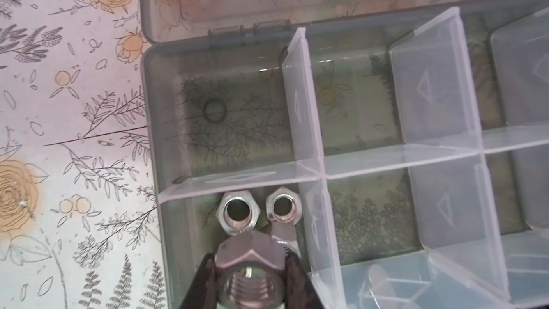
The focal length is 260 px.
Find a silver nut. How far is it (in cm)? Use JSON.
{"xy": [237, 213], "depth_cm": 15.9}
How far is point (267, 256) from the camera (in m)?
0.085
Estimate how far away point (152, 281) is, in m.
0.164
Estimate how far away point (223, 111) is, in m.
0.171
